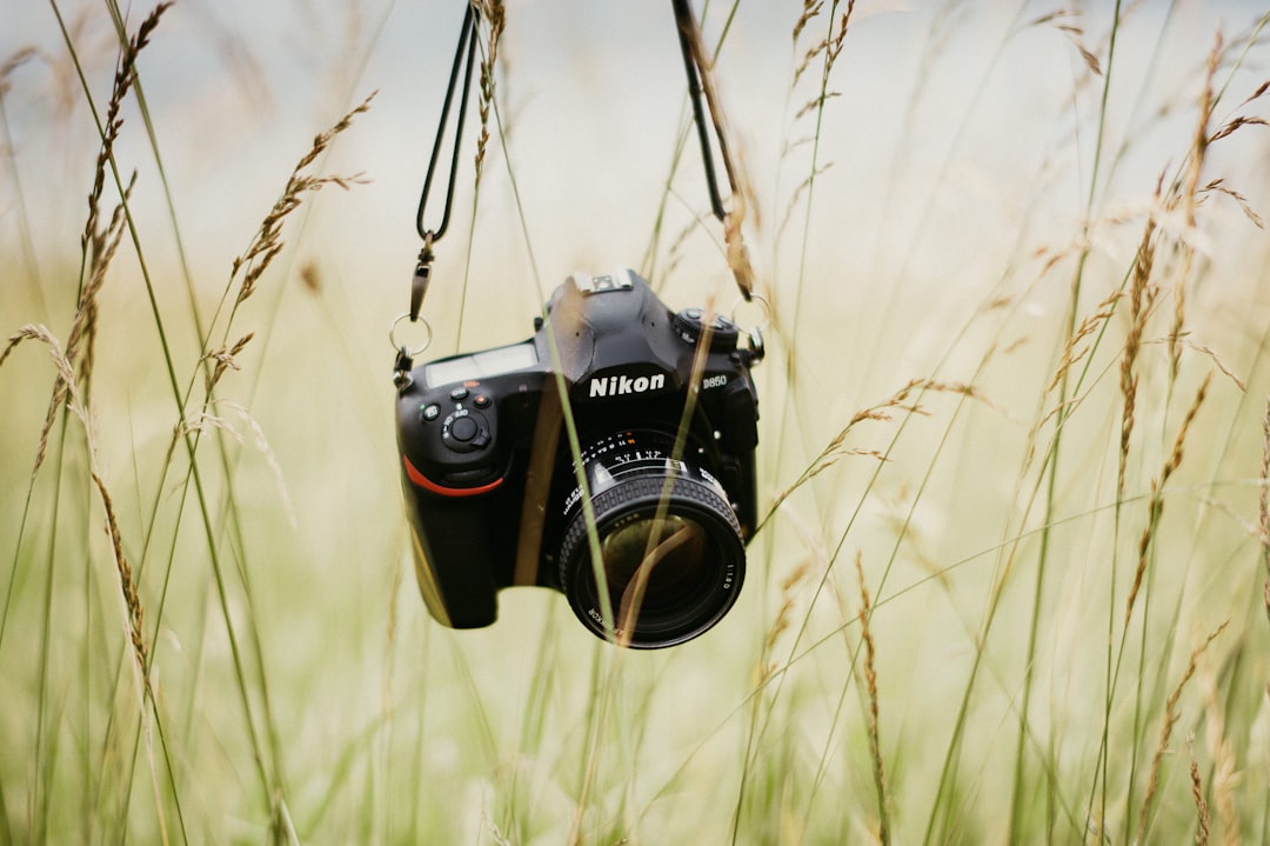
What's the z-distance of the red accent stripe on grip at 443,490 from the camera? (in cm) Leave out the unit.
51.7
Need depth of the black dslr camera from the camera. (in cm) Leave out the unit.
50.9
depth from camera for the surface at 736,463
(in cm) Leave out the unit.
54.2
